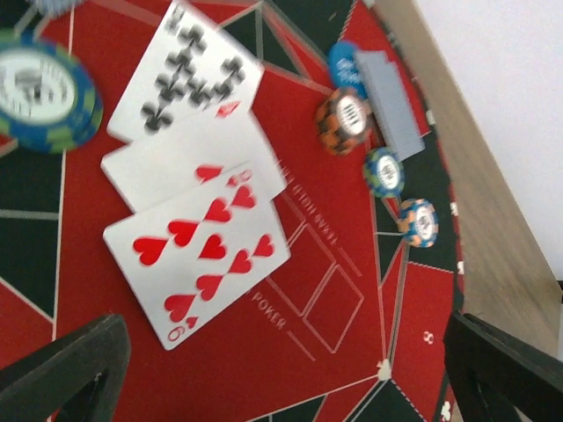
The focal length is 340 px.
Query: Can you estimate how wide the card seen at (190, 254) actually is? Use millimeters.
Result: Somewhere near 60 millimeters.
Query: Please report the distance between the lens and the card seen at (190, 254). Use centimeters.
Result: The depth is 16.4 centimeters.
